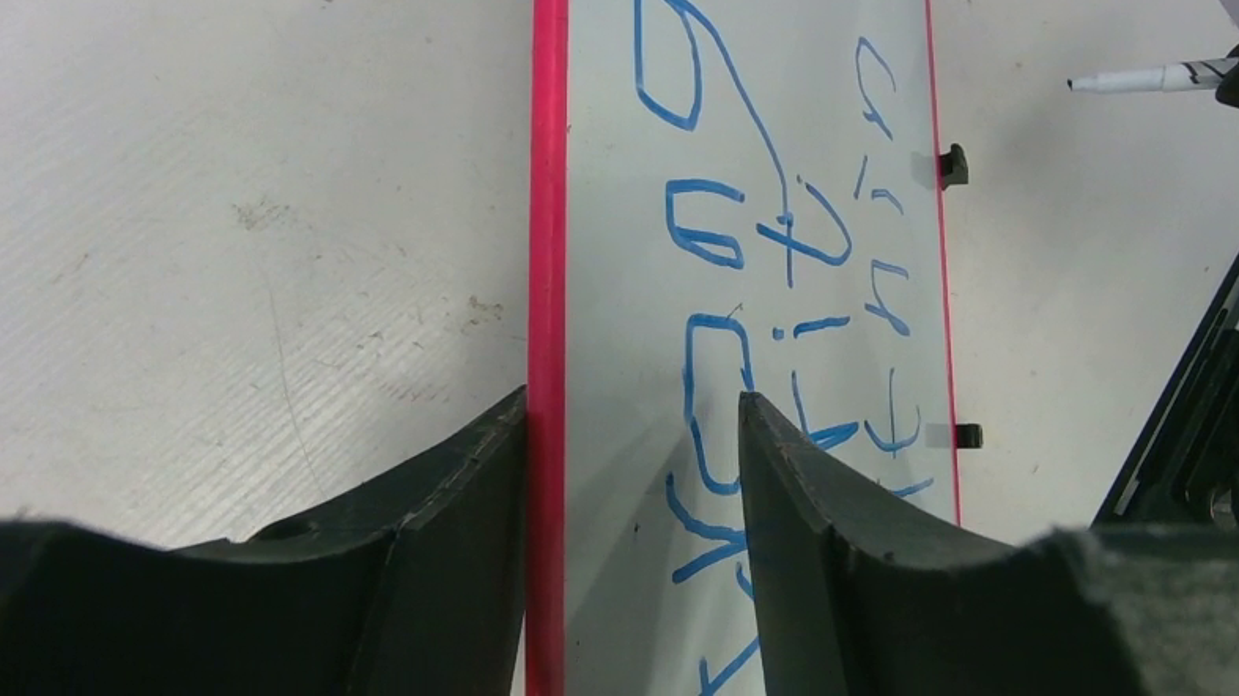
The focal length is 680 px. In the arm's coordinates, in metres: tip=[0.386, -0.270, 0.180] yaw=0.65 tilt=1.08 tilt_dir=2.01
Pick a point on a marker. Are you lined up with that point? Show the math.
Marker: pixel (1194, 74)
Spot straight below the gripper: (640, 403)
Offset right in the picture ~ 0.206 m
Offset up in the picture ~ 0.121 m
Picture right, in the arm's axes = (cos(yaw), sin(yaw)) = (cos(0.65), sin(0.65)) = (0.796, 0.605)
Picture up, in the arm's axes = (-sin(yaw), cos(yaw)) = (-0.605, 0.796)
Move = offset right * picture right + offset up * picture up = 0.206 * (0.796, 0.605) + 0.121 * (-0.605, 0.796) = (0.091, 0.221) m
New position = tip + move = (0.386, -0.270) + (0.091, 0.221) = (0.477, -0.049) m
Distance to move = sqrt(0.091**2 + 0.221**2) = 0.239 m
Lined up (within 0.02 m)? 0.239 >= 0.02, so no
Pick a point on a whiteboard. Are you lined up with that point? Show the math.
Whiteboard: pixel (758, 270)
Spot straight below the gripper: (640, 403)
Offset right in the picture ~ 0.044 m
Offset up in the picture ~ 0.040 m
Picture right, in the arm's axes = (cos(yaw), sin(yaw)) = (cos(0.65), sin(0.65)) = (0.796, 0.605)
Picture up, in the arm's axes = (-sin(yaw), cos(yaw)) = (-0.605, 0.796)
Move = offset right * picture right + offset up * picture up = 0.044 * (0.796, 0.605) + 0.040 * (-0.605, 0.796) = (0.011, 0.058) m
New position = tip + move = (0.386, -0.270) + (0.011, 0.058) = (0.397, -0.212) m
Distance to move = sqrt(0.011**2 + 0.058**2) = 0.059 m
Lined up (within 0.02 m)? 0.059 >= 0.02, so no
